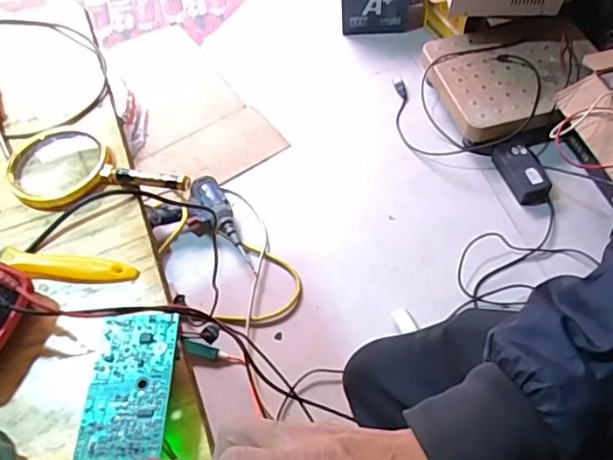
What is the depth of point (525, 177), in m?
1.157
